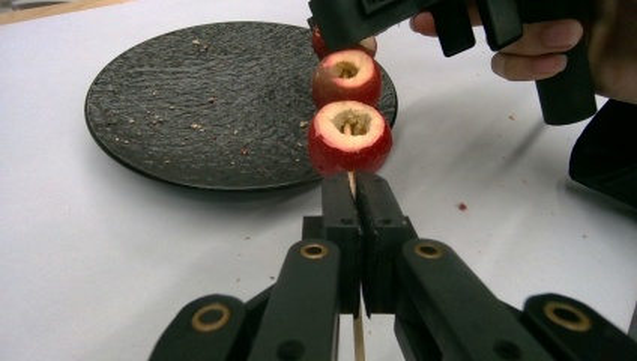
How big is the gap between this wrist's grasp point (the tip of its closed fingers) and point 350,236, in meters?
0.036

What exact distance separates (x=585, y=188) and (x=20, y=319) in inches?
12.51

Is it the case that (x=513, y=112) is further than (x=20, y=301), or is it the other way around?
(x=513, y=112)

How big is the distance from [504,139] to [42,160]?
314 millimetres

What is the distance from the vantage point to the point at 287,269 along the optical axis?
2.57 inches

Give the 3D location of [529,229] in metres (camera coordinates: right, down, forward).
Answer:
(0.123, 0.028, 0.190)

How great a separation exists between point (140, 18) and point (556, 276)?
1.365 ft

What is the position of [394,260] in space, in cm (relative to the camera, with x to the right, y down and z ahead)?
(1.7, 1.8, 7.5)

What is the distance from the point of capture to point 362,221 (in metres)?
0.087

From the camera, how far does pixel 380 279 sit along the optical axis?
0.078m

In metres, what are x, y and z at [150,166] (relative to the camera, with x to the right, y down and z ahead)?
(-0.088, -0.008, 0.170)

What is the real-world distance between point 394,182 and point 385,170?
1.1 centimetres

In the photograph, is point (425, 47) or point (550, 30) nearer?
point (550, 30)

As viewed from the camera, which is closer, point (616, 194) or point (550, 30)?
point (550, 30)

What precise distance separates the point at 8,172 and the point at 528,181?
12.70 inches

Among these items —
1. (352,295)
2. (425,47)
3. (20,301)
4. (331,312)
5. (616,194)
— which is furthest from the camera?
(425,47)

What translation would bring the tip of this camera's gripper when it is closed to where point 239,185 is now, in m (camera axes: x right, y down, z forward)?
(-0.050, -0.005, 0.053)

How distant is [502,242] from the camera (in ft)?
0.597

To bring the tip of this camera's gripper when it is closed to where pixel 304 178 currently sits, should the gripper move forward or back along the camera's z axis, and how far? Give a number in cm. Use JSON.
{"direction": "forward", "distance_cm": 6.3}

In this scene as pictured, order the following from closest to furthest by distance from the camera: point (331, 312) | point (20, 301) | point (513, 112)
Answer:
1. point (331, 312)
2. point (20, 301)
3. point (513, 112)

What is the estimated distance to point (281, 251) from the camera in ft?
0.553

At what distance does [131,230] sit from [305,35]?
8.60 inches

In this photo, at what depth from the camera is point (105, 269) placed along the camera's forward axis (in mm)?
153

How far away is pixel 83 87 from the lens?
0.250 metres

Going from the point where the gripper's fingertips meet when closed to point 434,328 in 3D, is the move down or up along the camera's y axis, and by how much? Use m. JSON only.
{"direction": "down", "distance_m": 0.018}

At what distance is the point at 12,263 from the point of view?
15.2cm

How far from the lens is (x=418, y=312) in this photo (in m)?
0.067
